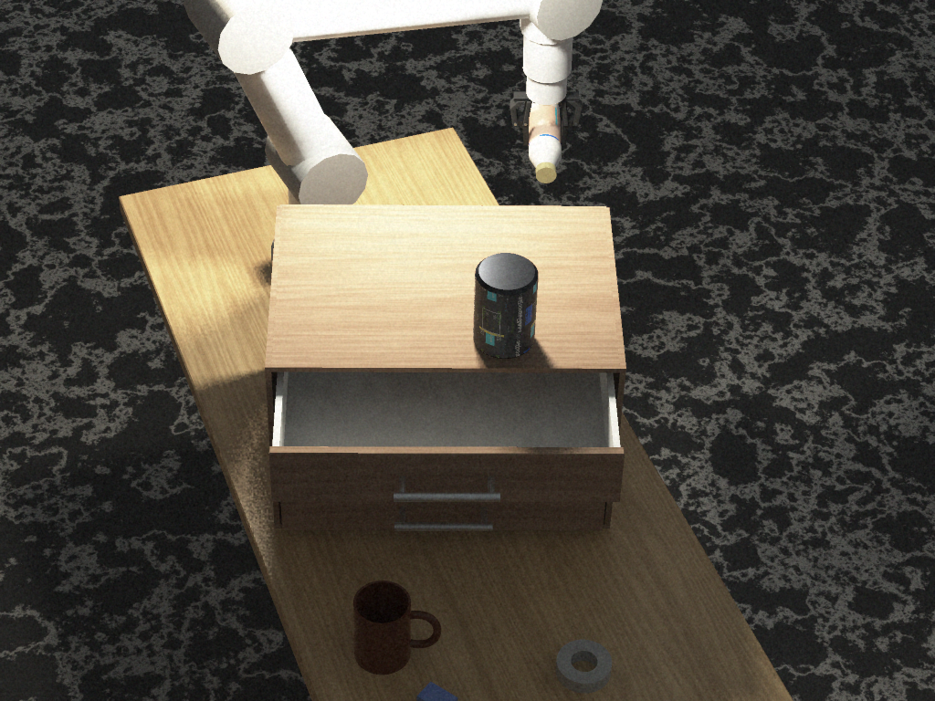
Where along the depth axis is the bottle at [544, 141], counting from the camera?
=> 3.10 m
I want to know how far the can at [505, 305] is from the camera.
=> 2.46 m
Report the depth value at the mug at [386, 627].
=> 2.47 m
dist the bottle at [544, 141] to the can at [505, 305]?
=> 0.69 m
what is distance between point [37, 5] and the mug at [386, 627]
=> 2.60 m
